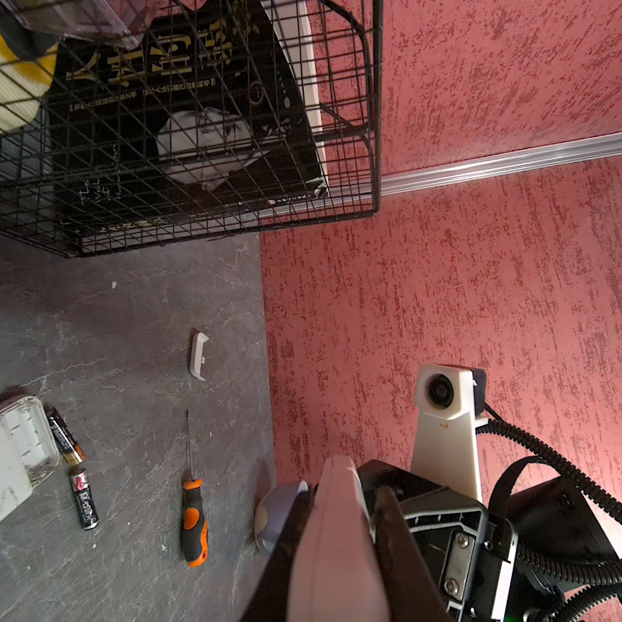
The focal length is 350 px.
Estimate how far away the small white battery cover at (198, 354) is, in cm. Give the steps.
Real size ≈ 5.7 cm
Edges: (196, 378), (200, 331)
Apparent size = √((200 - 196)² + (378 - 331)²) = 47 px
Depth = focal length × real size / apparent size = 350 × 5.7 / 47 = 42.4 cm
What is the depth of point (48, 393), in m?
0.248
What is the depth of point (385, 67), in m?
0.520
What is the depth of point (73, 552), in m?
0.252
